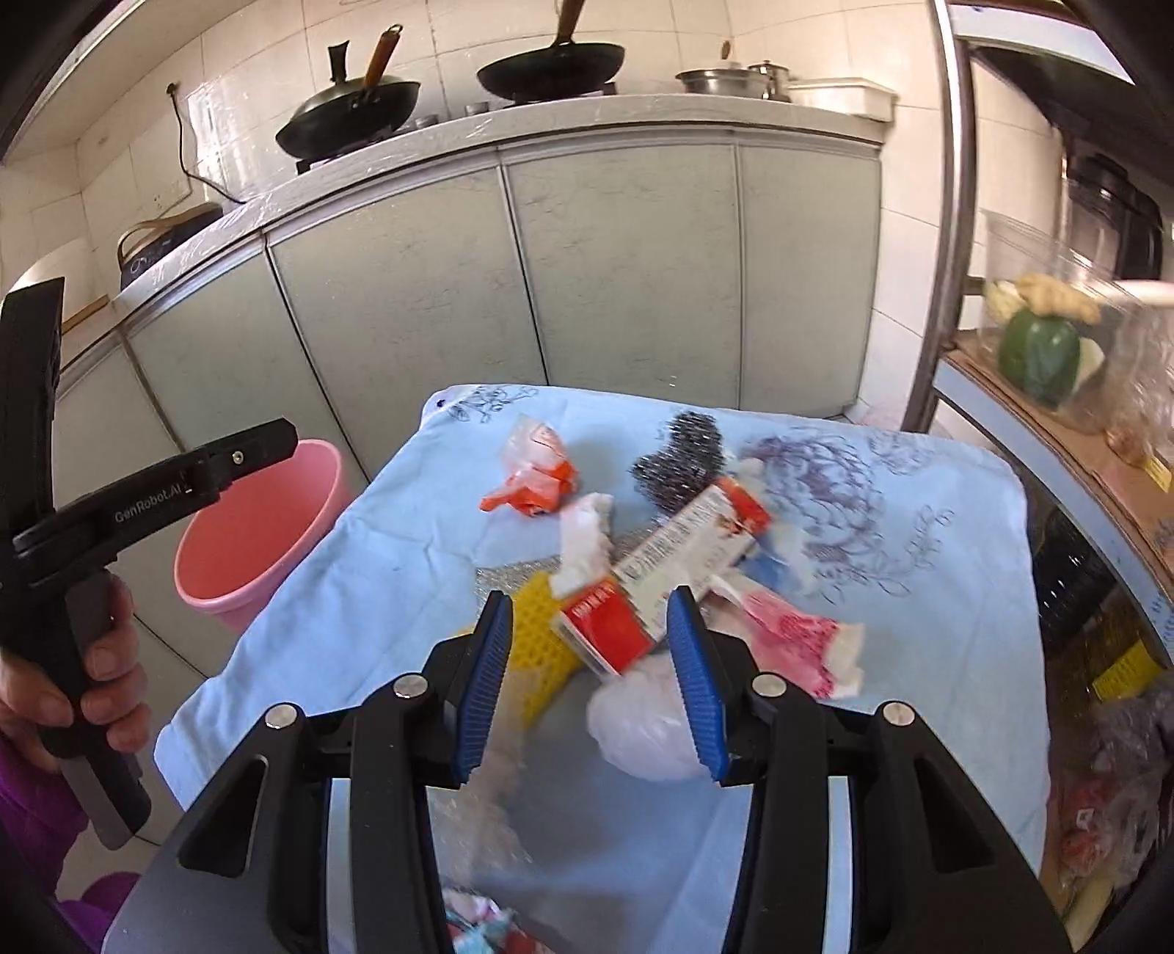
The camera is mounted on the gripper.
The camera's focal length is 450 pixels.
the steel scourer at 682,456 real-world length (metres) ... 0.063
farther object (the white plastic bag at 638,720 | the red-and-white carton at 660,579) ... red-and-white carton
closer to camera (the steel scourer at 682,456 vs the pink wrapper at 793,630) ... pink wrapper
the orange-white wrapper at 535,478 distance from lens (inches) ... 11.3
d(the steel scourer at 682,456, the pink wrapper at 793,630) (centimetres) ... 11.9
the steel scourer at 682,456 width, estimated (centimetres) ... 3.6
